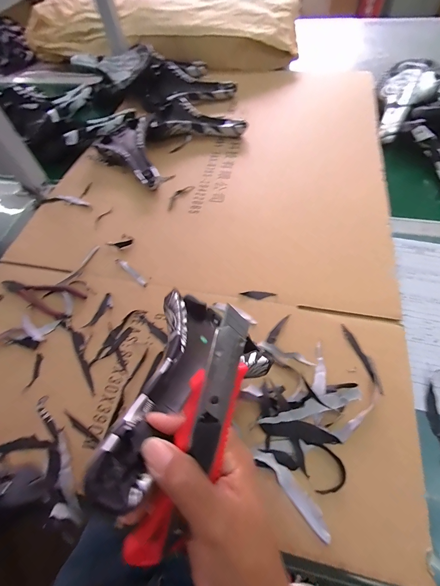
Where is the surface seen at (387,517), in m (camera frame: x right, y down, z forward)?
(0.174, 0.234, 0.293)

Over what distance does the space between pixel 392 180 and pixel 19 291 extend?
0.793 metres

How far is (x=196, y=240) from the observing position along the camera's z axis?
0.559 metres

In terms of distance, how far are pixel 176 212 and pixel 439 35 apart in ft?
3.832

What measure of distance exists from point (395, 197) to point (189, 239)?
0.470 metres

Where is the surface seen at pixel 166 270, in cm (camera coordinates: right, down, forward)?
(-9.8, -4.1, 51.5)

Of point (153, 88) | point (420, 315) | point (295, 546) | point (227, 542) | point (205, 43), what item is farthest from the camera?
point (205, 43)

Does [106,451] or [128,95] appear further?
[128,95]

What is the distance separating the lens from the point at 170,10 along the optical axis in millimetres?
850

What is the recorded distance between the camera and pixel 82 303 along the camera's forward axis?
462 mm

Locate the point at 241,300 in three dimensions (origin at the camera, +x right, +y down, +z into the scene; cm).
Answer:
(3.4, 1.1, 45.2)

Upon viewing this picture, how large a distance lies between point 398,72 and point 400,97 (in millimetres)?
91

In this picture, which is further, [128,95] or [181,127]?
[128,95]

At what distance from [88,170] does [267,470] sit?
0.694 metres

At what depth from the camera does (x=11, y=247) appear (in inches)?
21.20

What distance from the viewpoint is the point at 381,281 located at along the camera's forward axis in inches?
18.34

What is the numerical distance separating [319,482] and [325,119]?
759 mm

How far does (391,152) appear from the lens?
0.666 meters

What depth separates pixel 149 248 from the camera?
52.9 cm

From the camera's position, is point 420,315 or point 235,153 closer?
point 420,315

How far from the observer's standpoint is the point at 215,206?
0.566 m

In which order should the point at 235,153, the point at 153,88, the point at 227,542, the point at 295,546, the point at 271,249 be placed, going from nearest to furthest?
the point at 227,542
the point at 295,546
the point at 271,249
the point at 235,153
the point at 153,88

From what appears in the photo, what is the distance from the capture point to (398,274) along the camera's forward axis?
1.536 feet
